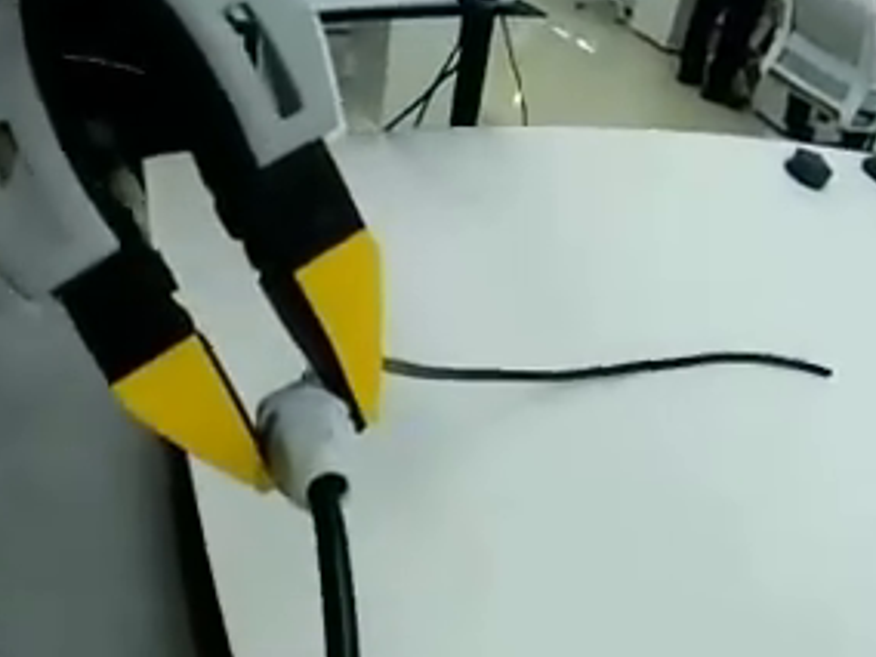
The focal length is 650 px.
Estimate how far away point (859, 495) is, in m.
0.337
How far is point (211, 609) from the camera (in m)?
0.299
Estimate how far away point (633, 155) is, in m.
0.607
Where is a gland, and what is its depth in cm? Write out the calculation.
Pixel: (303, 430)
Opposite edges: (267, 462), (350, 420)
Size in the image = √((350 - 267)² + (462 - 420)²) = 93 px
Real size ≈ 2.0 cm
Depth = focal length × real size / size in the image = 650 × 2.0 / 93 = 14.0 cm
